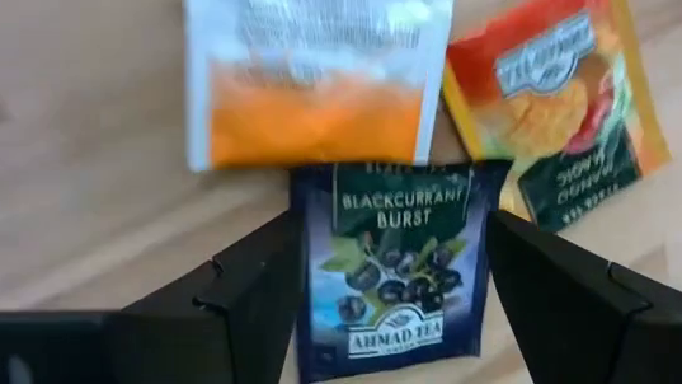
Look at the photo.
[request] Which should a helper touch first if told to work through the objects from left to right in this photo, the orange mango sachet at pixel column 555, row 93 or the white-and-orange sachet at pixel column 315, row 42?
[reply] the white-and-orange sachet
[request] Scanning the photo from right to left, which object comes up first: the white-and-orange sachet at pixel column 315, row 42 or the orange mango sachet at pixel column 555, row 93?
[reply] the orange mango sachet
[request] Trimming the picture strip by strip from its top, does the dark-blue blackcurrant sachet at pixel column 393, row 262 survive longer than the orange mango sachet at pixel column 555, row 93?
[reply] yes
